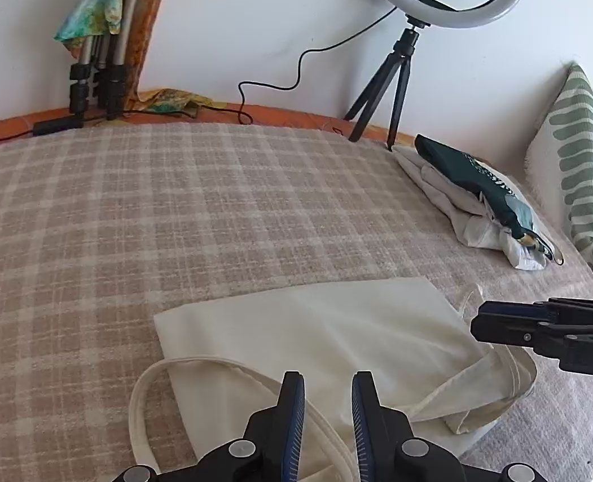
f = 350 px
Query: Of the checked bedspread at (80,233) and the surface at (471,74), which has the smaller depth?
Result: The checked bedspread at (80,233)
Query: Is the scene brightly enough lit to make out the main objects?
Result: Yes, the lighting is bright enough to see the main objects clearly.
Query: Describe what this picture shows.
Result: A cream cloth bag with straps lies on a beige checked cover in front of dark gripper fingers, with a folded bundle, a small black tripod and a patterned pillow further back.
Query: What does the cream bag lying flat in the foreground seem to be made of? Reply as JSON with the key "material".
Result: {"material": "fabric"}
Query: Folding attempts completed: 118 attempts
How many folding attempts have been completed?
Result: 118 folding attempts have been completed.
